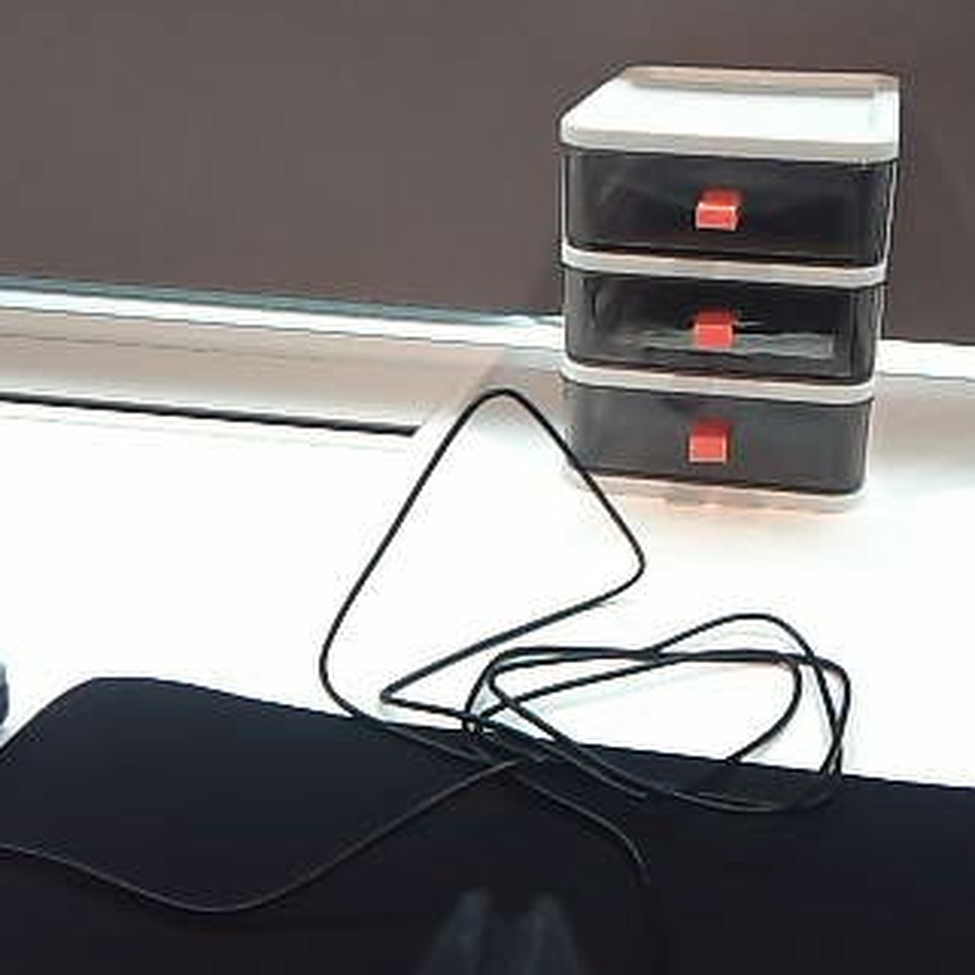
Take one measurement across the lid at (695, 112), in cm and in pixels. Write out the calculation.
Physical span: about 13.0 cm
Edge pixels: (576, 108), (898, 119)
Span in the image = sqrt((898 - 576)^2 + (119 - 108)^2) = 322 px
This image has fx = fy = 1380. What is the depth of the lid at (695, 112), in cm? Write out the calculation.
Distance = focal length * physical span / span in the image = 1380 * 13.0 / 322 = 55.7 cm
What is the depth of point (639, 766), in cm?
40.2
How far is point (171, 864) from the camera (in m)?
0.360
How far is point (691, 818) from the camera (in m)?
0.380
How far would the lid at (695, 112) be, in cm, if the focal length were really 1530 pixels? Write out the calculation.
Distance = focal length * physical span / span in the image = 1530 * 13.0 / 322 = 61.8 cm
